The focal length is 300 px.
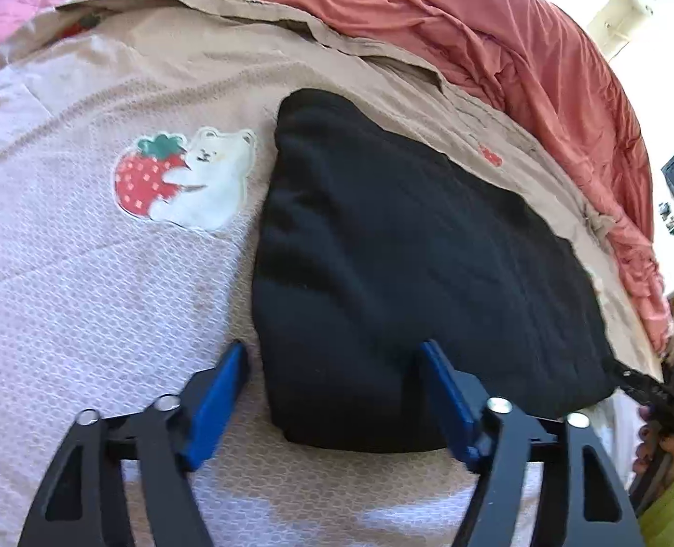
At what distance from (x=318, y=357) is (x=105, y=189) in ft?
0.468

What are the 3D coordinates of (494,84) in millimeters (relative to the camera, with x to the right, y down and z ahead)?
(326, -387, 454)

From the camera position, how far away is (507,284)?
0.169m

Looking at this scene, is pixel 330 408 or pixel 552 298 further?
pixel 552 298

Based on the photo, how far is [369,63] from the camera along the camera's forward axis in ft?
1.176

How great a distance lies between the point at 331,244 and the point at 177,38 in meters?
0.298

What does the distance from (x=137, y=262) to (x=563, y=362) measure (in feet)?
0.905

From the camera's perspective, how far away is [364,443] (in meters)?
0.103

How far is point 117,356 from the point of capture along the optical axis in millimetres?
91

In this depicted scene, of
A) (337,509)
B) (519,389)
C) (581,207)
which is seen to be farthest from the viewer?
(581,207)

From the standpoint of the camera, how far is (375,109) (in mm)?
261

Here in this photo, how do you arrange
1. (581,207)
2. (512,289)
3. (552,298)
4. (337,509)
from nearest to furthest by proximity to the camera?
1. (337,509)
2. (512,289)
3. (552,298)
4. (581,207)

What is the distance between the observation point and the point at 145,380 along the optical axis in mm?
92

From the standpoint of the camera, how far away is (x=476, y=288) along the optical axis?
0.151 metres

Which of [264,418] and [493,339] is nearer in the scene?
[264,418]

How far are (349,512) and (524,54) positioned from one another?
72.8 centimetres

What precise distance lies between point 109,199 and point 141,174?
0.025 meters

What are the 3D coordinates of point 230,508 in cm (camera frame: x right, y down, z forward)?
(-3.9, 8.7, 7.9)

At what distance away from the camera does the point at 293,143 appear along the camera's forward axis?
0.531 ft

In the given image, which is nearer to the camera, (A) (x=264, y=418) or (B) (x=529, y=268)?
(A) (x=264, y=418)

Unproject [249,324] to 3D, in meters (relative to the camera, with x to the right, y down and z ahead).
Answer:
(-0.038, 0.022, 0.125)

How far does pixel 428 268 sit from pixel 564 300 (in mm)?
169

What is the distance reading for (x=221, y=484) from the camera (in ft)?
0.273
